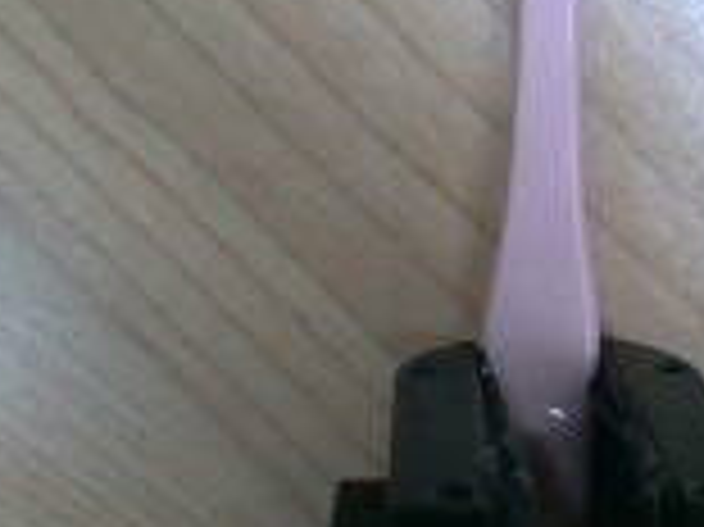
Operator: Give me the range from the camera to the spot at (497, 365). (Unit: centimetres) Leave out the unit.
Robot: 9.0
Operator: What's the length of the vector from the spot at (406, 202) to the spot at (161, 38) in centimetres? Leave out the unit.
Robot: 3.2
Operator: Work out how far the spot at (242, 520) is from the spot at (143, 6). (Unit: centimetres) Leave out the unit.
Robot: 5.9
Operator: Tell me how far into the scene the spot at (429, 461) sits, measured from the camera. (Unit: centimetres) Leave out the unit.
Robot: 7.5
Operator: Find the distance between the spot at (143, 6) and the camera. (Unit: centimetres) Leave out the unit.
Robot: 11.3
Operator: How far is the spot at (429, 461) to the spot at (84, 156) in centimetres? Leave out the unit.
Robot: 6.1
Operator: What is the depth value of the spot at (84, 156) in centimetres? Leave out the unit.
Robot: 11.6
